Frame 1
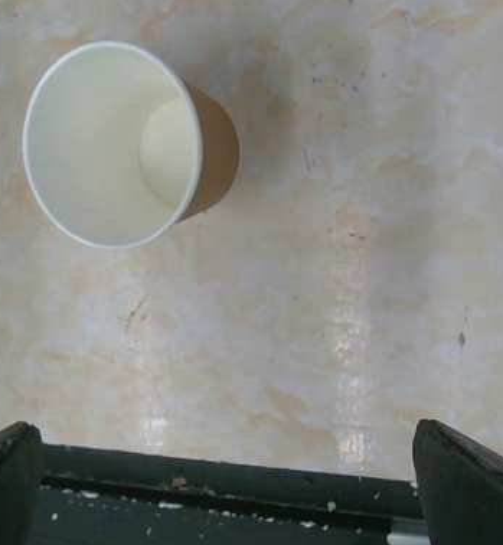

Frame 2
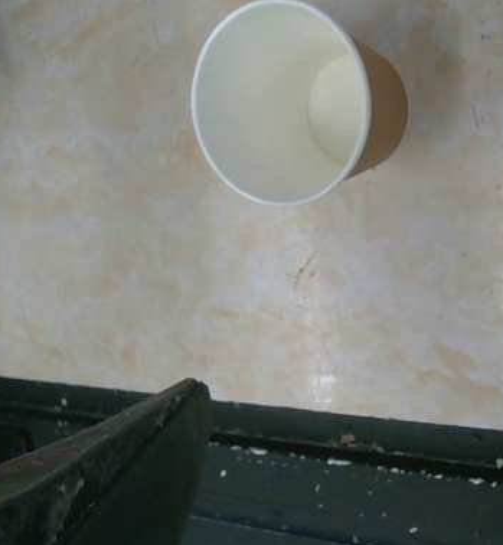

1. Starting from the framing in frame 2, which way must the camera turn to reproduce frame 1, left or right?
right
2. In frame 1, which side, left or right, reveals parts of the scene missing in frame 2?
right
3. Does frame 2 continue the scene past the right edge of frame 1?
no
